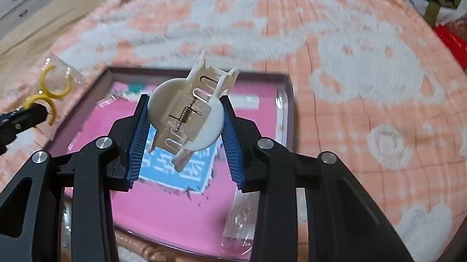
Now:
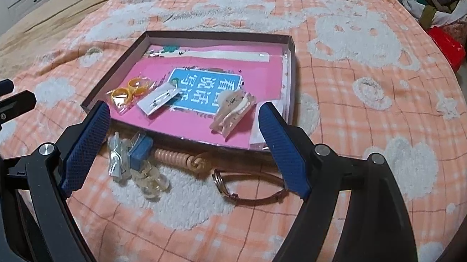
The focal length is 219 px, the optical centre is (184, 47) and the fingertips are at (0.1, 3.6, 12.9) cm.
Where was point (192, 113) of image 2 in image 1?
[155, 186]
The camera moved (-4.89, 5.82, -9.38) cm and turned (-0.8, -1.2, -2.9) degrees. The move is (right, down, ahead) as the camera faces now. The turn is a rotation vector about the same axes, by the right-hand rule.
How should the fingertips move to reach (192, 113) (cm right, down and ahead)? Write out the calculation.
In image 1: (155, 186)
Lens distortion: too large to triangulate
Estimated depth ≈ 31.0 cm
Right of the camera ≈ 1.2 cm
Down from the camera ≈ 9.6 cm
Offset = (right, down, depth) − fingertips = (1.2, 9.6, 31.0) − (0.1, 3.6, 12.9) = (1.1, 6.0, 18.1) cm
Would the fingertips close on that exact spot? no
